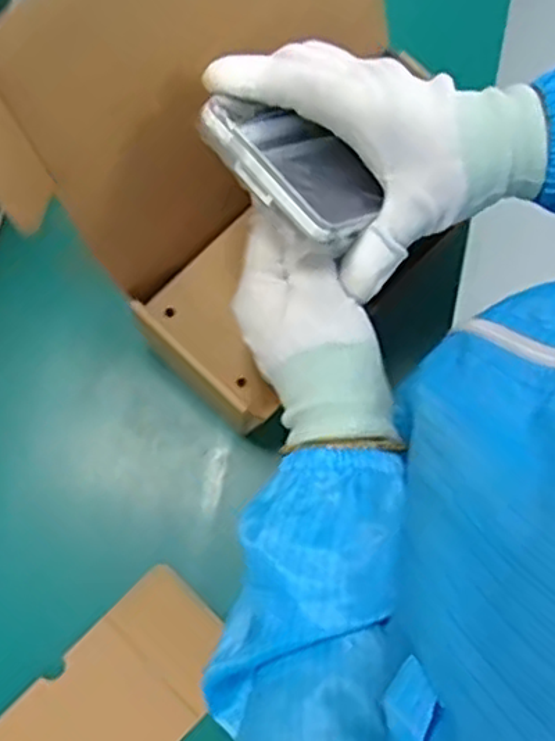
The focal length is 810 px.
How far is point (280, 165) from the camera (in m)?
0.350
